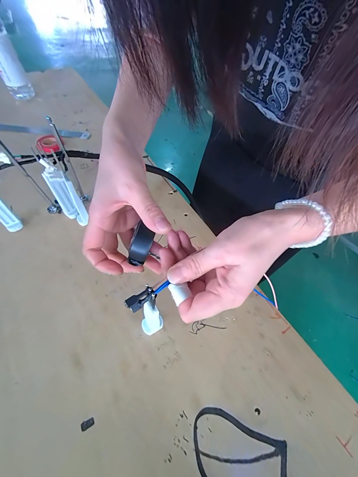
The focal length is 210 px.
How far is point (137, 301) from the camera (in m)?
0.18
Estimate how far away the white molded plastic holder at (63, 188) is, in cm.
34.1
